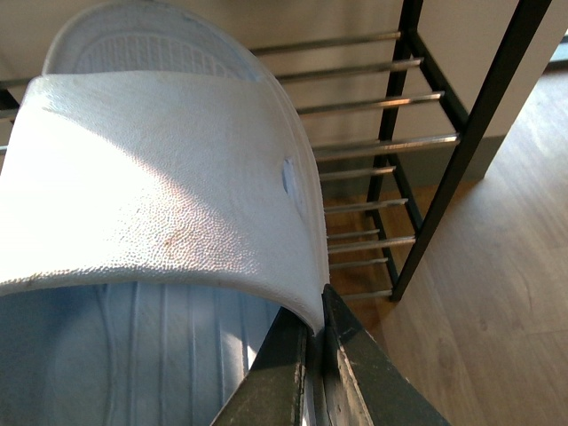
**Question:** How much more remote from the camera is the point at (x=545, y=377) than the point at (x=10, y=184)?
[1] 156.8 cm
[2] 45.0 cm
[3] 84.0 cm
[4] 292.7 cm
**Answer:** 2

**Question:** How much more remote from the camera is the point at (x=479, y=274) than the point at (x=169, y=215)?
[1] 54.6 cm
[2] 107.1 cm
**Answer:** 1

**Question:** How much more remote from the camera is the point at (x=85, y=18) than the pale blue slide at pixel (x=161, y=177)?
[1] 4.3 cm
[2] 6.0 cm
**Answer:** 2

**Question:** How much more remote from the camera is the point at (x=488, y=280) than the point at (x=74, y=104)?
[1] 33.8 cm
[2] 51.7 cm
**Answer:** 2

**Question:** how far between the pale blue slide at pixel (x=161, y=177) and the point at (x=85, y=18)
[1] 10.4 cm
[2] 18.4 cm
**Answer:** 1

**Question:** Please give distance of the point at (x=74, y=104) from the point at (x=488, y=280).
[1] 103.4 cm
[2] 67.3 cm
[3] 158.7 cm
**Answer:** 2

